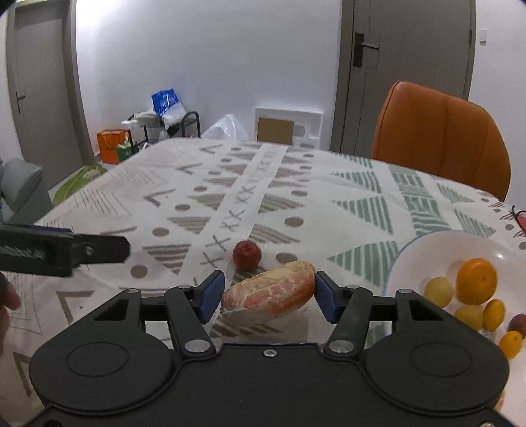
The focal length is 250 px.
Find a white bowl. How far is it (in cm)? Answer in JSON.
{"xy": [427, 249], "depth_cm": 17.6}
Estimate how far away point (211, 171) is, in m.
0.343
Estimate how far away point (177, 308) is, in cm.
7.5
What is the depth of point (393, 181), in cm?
33.0
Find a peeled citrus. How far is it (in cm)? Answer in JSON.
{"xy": [268, 290], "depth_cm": 12.0}
